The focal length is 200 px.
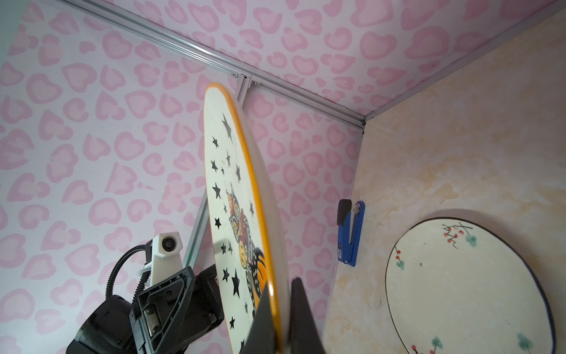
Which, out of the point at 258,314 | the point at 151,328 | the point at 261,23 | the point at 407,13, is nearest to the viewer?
the point at 258,314

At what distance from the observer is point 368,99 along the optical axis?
0.58 meters

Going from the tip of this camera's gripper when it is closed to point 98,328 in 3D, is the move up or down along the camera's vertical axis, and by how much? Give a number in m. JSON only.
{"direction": "down", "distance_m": 0.130}

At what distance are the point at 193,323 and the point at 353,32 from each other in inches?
21.07

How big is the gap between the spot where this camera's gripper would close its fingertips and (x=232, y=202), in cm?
10.2

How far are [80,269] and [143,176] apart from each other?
25.2 cm

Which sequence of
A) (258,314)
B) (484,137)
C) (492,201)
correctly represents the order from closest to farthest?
(258,314)
(492,201)
(484,137)

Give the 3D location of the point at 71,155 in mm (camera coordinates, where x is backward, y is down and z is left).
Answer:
(-499, -55, 530)

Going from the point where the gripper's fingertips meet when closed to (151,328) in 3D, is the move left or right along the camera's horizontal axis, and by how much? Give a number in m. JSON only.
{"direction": "left", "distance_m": 0.136}

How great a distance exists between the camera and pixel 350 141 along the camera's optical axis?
684 mm

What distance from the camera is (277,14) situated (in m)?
0.41

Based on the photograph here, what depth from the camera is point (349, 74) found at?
0.51 meters

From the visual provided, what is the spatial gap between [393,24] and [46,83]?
2.643 ft

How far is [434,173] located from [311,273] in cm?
43.3

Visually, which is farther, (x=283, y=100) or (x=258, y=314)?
(x=283, y=100)

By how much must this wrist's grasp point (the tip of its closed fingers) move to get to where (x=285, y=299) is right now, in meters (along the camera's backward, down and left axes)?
(0.029, -0.013, -0.002)

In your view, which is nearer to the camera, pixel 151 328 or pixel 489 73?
pixel 151 328

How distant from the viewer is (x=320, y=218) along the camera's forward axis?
64.2 centimetres

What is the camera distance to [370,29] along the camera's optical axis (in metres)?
0.38

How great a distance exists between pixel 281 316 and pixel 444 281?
341 millimetres

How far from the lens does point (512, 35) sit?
0.980 ft

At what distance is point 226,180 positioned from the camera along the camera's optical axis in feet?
0.62

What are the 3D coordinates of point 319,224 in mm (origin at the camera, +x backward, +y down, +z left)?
(-640, 141, -125)

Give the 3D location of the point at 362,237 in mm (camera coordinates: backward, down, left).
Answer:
(-488, 136, -199)

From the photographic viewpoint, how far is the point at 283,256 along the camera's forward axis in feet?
0.23

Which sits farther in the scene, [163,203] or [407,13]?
[163,203]

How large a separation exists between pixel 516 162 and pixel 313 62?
1.388 feet
